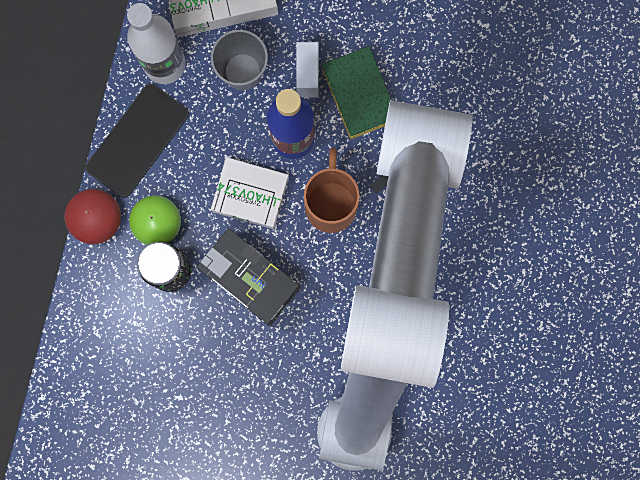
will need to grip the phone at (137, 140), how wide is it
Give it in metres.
Roughly 0.07 meters.
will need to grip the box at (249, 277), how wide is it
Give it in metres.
Roughly 0.06 meters.
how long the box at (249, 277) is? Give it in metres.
Roughly 0.13 meters.
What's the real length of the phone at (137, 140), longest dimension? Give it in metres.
Roughly 0.15 meters.
